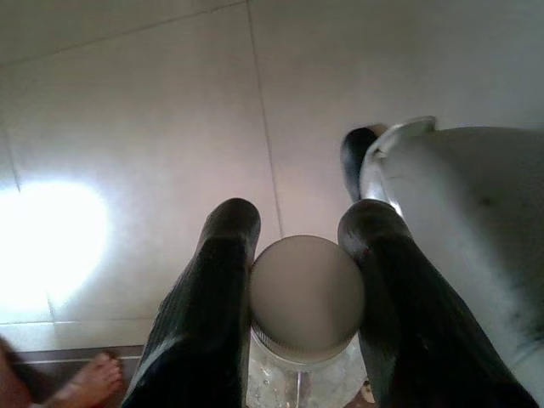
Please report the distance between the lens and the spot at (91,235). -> 27.4 inches
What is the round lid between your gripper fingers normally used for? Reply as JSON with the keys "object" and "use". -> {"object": "round lid", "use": "closing a container"}
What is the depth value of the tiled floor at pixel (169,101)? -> 24.4 inches
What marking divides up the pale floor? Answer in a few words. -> Thin, straight, dark lines
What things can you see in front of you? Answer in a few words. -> Lidded clear container, tiled floor, large pale object, bare foot, black gripper fingers
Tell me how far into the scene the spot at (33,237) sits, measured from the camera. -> 28.4 inches
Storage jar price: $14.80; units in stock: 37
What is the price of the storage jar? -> The storage jar costs $14.80.
